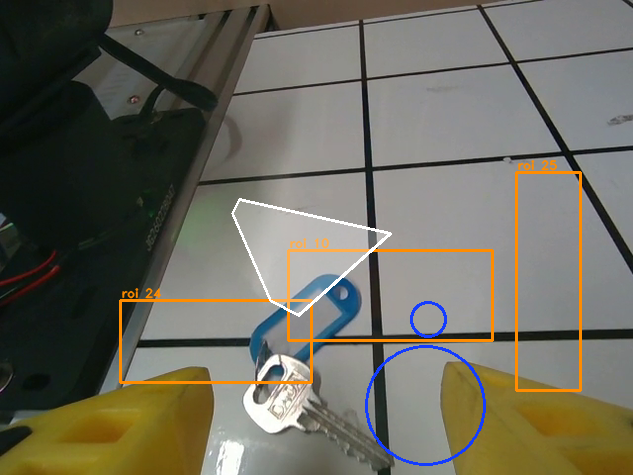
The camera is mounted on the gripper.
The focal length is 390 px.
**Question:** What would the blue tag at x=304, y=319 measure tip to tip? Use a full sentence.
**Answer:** In real life, the blue tag at x=304, y=319 is about 4.2 centimeters long.

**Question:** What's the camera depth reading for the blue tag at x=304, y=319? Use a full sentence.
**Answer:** The photo places the blue tag at x=304, y=319 at a depth of 15.6 centimeters.

